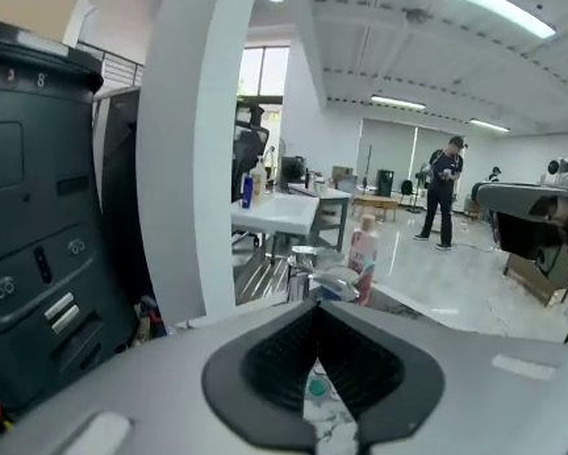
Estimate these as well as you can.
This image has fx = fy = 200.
Input: the depth at pixel column 442, row 80? Tell me briefly.
Output: Maybe 7.3 ft.
Input: Which of these is closer to the viewer: pixel column 371, row 41 or pixel column 308, row 96? Tell me briefly.
Output: It's pixel column 371, row 41.
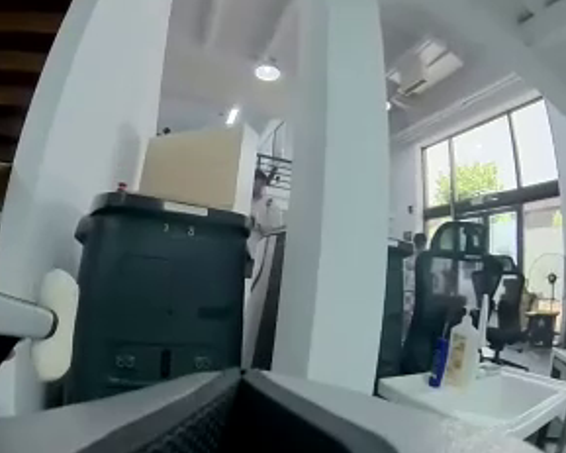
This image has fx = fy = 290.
Input: the depth at pixel column 463, row 153? Tell me briefly.
Output: Maybe 18.8 ft.
Input: Which of these is closer to the viewer: pixel column 245, row 136 or pixel column 232, row 93? Tell me briefly.
Output: It's pixel column 245, row 136.
